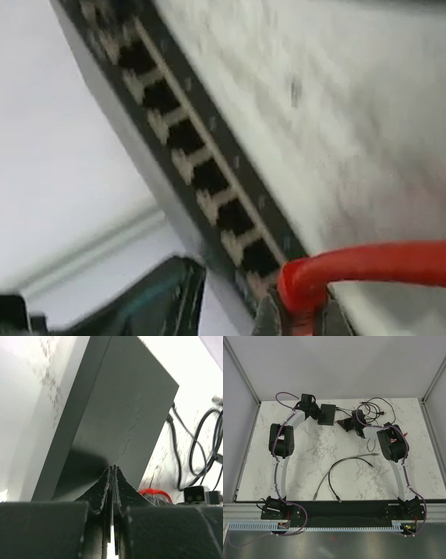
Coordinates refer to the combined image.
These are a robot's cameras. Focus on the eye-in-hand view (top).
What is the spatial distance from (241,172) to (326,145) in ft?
0.205

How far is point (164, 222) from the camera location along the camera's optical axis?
29.77 inches

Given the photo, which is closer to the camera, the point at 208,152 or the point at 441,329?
the point at 441,329

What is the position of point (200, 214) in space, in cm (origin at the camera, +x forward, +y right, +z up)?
(18.3, -0.6, -1.4)

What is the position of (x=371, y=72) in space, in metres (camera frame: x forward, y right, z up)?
(0.089, 0.023, 0.015)

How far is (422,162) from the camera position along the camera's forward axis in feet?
0.287

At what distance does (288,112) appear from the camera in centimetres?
13.4

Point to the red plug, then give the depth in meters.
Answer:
(305, 291), 0.126 meters

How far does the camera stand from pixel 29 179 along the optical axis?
53.2 centimetres

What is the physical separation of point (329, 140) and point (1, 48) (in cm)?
30.7

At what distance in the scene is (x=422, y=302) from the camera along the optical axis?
113 millimetres

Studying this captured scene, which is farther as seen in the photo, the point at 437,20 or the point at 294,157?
the point at 294,157

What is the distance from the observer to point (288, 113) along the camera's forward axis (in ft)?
0.442

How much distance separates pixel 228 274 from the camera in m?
0.175

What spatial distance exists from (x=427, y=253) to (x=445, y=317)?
1.19 inches

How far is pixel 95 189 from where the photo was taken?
0.630 meters

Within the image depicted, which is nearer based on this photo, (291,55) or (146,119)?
(291,55)
